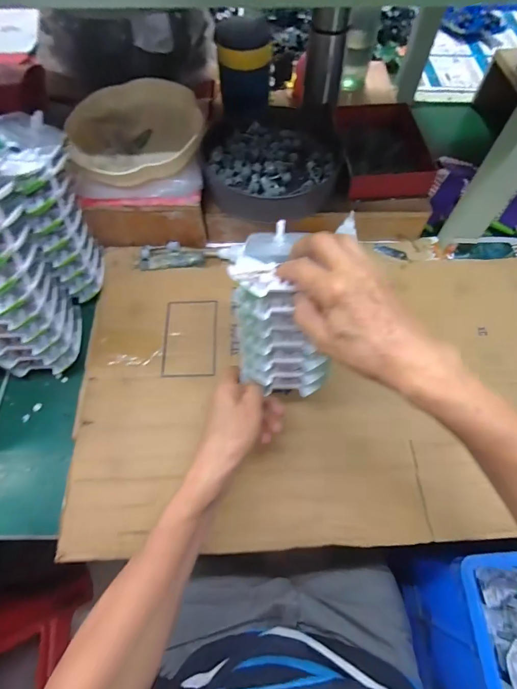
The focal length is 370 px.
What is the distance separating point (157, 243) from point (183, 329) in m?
0.165

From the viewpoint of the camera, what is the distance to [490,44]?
897 millimetres

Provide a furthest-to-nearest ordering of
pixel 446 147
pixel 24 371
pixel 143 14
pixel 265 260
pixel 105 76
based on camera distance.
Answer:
1. pixel 446 147
2. pixel 105 76
3. pixel 143 14
4. pixel 24 371
5. pixel 265 260

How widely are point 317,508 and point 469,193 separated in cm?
47.0

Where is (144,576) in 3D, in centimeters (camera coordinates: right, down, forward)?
(-9.9, 20.1, 31.7)

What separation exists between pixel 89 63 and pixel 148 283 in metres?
0.377

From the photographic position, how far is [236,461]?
1.151ft

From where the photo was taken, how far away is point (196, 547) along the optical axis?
0.348 meters

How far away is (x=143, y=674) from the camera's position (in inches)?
12.49

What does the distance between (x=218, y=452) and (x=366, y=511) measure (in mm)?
191

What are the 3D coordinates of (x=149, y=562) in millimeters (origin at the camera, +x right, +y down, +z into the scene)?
(-96, 192, 322)

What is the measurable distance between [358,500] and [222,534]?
0.157 m

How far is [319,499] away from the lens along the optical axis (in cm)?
42.3

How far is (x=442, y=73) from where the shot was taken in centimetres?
83.4

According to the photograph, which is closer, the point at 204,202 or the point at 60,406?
the point at 60,406

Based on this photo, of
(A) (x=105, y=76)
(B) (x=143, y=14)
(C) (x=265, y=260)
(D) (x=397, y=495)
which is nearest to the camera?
(C) (x=265, y=260)

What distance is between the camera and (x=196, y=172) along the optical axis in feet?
1.753

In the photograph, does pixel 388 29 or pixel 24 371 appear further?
pixel 388 29

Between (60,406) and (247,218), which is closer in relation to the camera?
(60,406)

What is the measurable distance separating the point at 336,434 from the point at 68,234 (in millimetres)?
424

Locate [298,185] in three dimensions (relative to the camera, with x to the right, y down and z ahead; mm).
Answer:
(59, -238, 548)

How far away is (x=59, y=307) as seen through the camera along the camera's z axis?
47.7cm

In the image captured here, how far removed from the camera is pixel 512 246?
0.597m
